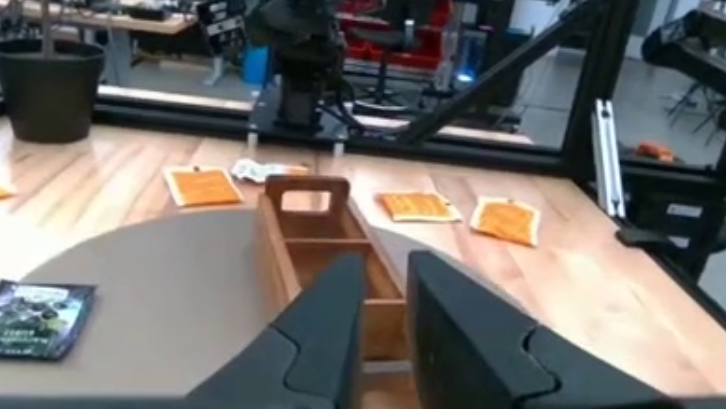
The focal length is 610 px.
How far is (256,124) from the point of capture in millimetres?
741

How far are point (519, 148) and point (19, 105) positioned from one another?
615 mm

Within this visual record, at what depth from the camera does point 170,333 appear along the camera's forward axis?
1.259 ft

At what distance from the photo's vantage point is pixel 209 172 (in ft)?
2.073

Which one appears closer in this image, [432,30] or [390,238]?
[390,238]

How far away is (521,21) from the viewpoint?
3789mm

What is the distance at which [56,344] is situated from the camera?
350 millimetres

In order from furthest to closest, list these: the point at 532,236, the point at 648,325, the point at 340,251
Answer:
the point at 532,236, the point at 648,325, the point at 340,251

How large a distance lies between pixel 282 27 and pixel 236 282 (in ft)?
0.811

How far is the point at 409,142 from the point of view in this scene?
77.9 cm

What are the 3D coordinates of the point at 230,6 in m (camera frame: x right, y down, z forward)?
(-0.130, -0.193, 0.575)

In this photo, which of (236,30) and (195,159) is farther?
(195,159)

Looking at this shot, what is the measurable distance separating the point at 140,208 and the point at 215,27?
191 mm

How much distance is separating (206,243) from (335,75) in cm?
32.0

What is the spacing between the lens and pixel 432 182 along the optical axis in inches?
28.01

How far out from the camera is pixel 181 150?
689 millimetres

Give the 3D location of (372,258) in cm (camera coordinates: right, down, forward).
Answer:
(0.6, 3.8, 43.2)

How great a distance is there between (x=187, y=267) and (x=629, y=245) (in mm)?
437

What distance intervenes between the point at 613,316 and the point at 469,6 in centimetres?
349.0

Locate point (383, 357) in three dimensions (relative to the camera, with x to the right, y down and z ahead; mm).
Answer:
(12, 96, 385)

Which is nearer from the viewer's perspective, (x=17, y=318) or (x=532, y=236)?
(x=17, y=318)

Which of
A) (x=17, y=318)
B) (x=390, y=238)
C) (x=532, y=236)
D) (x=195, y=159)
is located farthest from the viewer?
(x=195, y=159)

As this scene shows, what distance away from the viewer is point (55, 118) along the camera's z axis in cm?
63.7
